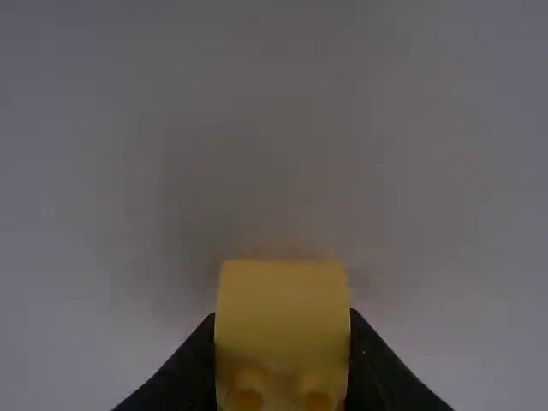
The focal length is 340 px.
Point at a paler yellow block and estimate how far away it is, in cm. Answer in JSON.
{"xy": [282, 318], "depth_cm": 8.0}
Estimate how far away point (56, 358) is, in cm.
11.7
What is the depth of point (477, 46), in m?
0.068
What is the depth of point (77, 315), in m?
0.106
